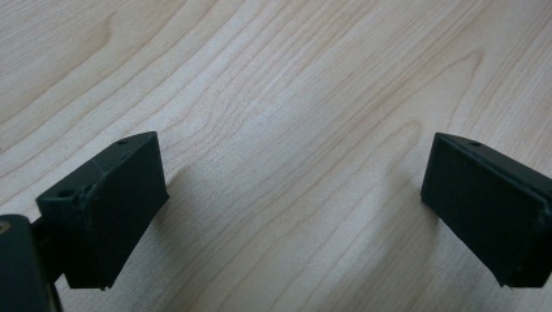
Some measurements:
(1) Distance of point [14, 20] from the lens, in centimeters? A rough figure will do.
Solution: 13
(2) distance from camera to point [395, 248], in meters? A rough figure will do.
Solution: 0.09
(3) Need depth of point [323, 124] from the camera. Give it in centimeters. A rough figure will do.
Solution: 11
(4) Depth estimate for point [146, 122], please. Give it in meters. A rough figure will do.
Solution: 0.11
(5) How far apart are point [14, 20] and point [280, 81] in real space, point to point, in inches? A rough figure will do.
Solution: 5
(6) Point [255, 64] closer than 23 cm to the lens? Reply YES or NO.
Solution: YES
